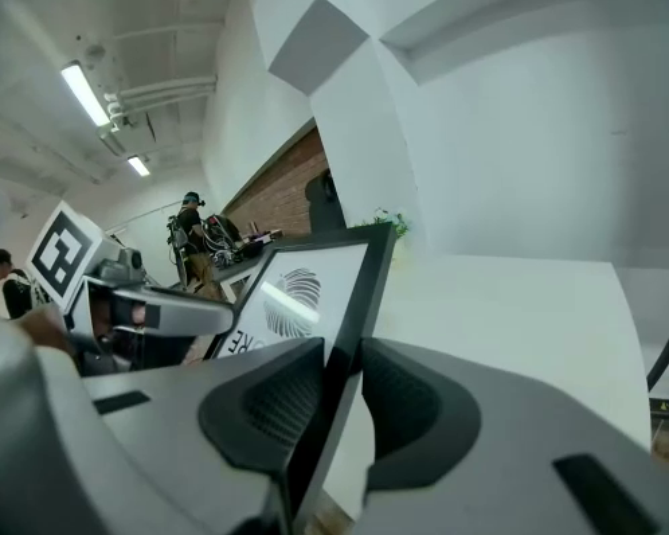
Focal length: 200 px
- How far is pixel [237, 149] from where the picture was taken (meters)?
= 1.902
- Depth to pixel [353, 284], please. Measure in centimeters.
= 13.4
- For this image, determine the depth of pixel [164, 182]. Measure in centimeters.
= 401.4
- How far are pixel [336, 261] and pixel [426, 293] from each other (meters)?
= 0.373
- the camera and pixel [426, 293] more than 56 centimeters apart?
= no
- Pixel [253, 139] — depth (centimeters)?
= 148.6
